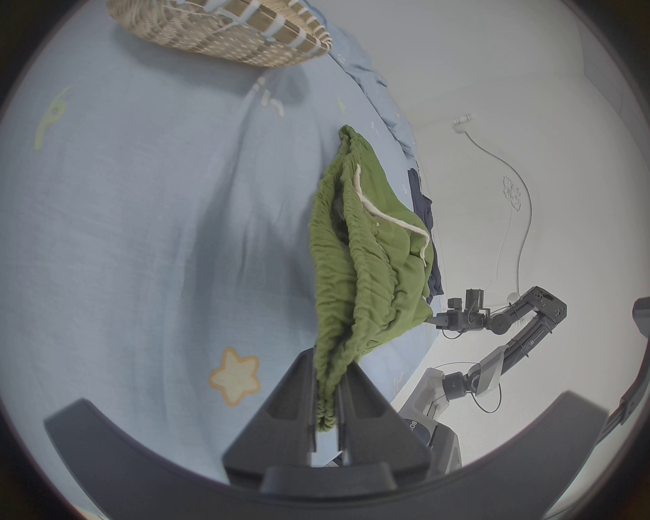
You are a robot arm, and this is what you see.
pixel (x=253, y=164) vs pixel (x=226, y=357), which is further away Pixel (x=253, y=164).
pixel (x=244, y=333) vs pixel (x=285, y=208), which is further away Pixel (x=285, y=208).
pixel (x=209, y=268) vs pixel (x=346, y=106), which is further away Pixel (x=346, y=106).
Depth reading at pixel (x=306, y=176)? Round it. 17 centimeters.
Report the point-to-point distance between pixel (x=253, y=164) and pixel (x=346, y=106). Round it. 33 centimeters.
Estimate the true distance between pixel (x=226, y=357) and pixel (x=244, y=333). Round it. 2 centimeters.
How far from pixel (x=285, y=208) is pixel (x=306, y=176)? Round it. 5 centimeters.
